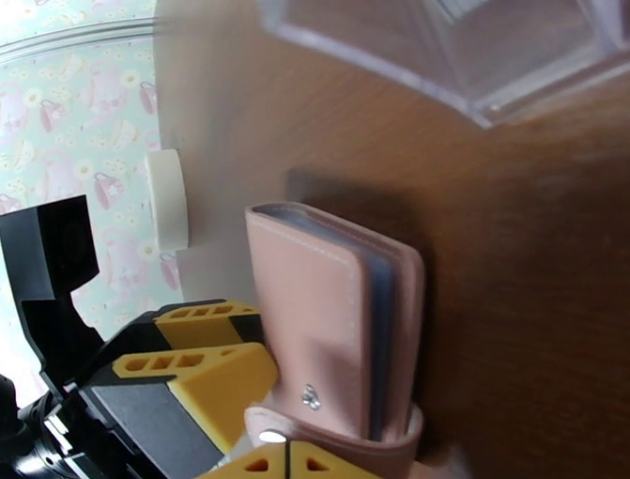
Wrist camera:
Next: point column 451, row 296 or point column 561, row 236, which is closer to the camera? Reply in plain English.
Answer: Point column 561, row 236 is closer.
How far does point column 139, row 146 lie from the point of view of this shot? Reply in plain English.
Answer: Looks like 0.628 meters.
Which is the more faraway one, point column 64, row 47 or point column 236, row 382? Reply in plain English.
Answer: Farther: point column 64, row 47
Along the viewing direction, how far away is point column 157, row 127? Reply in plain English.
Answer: I'd say 0.640 meters.
